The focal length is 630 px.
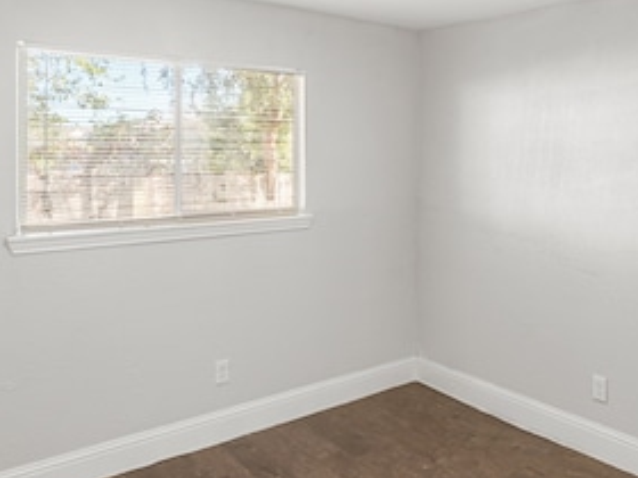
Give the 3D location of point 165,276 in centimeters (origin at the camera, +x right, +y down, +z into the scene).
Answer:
(-71, 16, 319)

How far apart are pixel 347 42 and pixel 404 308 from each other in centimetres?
171

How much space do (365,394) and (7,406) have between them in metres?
1.88

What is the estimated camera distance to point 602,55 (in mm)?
2874

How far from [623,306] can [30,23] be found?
2.92m

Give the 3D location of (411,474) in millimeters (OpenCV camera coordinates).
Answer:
(444, 1055, 3026)

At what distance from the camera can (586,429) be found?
3122 mm

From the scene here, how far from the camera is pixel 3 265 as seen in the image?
280 cm

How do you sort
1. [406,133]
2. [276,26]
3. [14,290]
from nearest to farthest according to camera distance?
[14,290] → [276,26] → [406,133]

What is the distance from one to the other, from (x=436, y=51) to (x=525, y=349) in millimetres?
1860

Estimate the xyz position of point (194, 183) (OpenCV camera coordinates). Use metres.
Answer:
(-0.60, -0.30, 3.26)

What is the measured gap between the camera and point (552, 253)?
324cm

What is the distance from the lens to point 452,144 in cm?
376

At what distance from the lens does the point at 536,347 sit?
337 centimetres

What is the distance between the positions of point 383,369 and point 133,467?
1500 millimetres

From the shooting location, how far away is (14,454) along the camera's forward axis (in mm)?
2917

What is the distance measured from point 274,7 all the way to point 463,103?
1.24 meters

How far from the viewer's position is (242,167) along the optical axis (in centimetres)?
342

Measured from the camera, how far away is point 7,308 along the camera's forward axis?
9.26 ft

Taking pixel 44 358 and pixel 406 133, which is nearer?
pixel 44 358

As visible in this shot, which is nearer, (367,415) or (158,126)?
(158,126)

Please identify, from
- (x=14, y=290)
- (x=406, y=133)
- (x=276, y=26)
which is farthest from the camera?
(x=406, y=133)

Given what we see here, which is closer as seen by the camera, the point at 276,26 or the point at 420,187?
the point at 276,26
